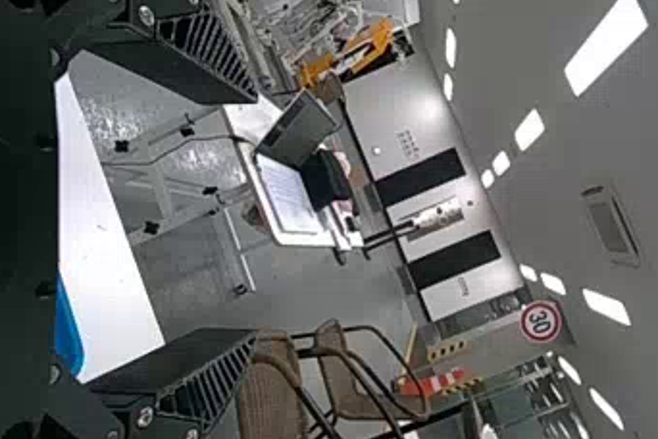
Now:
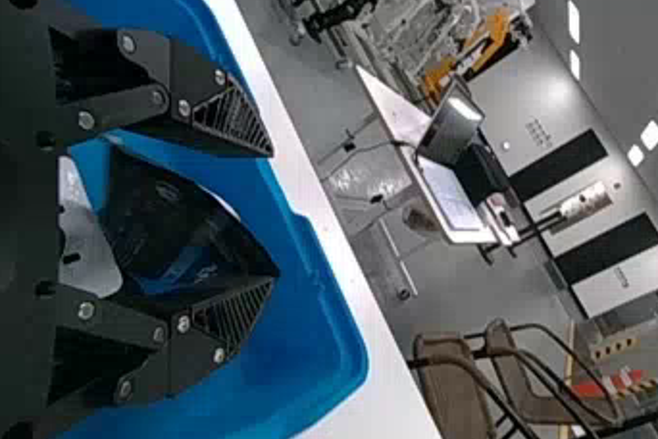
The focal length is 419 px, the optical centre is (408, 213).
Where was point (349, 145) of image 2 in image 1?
[187, 130]
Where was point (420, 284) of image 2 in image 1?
[260, 279]
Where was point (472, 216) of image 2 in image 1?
[310, 220]
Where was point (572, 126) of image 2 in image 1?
[439, 142]
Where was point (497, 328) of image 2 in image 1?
[329, 328]
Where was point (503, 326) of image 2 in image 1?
[336, 327]
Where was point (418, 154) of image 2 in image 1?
[258, 153]
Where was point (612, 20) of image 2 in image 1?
[480, 55]
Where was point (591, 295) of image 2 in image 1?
[436, 301]
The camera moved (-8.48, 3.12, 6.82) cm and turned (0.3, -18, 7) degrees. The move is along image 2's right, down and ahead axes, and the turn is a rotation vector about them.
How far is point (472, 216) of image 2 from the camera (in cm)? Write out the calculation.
Match in image 1: (310, 220)
Lens distortion: small
With the camera's turn undone = (310, 220) rotated by (-0.3, 18, -7) degrees = (445, 226)
Parallax in x = 445 - 472 = -27 px
Pixels from centre = 445 - 408 = 37 px
Depth = (focal length * move right - pixels from centre * move ahead) / parallax = (419 * (-8.48) - 37 * 6.82) / (-27) = (-3553.12 - 252.34) / (-27) = -3805.46 / (-27) = 140.9 cm
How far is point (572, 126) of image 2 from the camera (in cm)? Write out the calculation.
Match in image 1: (439, 142)
Lens distortion: small
With the camera's turn undone = (439, 142) rotated by (-0.3, 18, -7) degrees = (569, 127)
Parallax in x = 569 - 572 = -3 px, too small to triangulate
Depth by eye ≈ 819.6 cm
